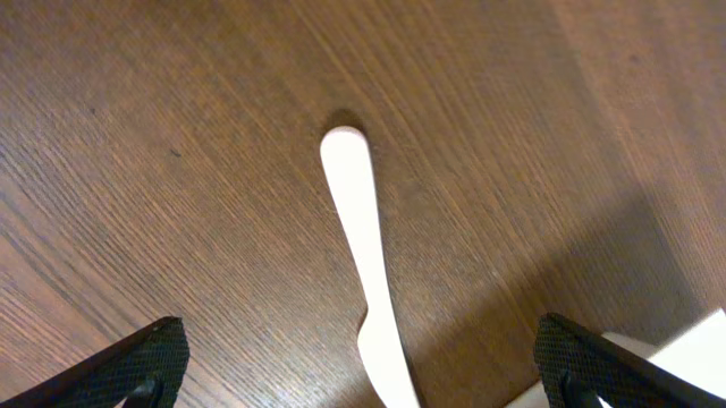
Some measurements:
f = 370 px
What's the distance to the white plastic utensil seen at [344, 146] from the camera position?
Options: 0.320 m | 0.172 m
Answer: 0.172 m
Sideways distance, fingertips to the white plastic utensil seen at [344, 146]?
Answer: left 0.009 m
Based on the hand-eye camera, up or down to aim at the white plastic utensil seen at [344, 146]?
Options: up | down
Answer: up
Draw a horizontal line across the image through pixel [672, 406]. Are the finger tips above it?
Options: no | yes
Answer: yes
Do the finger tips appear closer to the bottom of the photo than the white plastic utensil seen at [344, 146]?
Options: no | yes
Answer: yes
